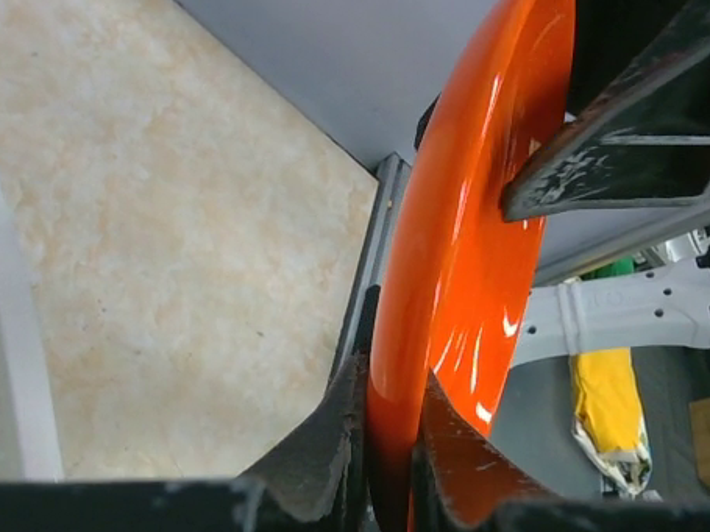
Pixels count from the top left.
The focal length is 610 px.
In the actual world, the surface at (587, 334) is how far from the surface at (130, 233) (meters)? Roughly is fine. roughly 0.38m
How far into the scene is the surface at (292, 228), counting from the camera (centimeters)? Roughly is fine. roughly 64cm
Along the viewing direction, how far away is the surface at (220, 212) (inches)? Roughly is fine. roughly 23in
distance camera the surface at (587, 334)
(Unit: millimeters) roughly 486mm
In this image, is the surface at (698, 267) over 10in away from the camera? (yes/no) yes
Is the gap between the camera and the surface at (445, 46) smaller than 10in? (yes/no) no
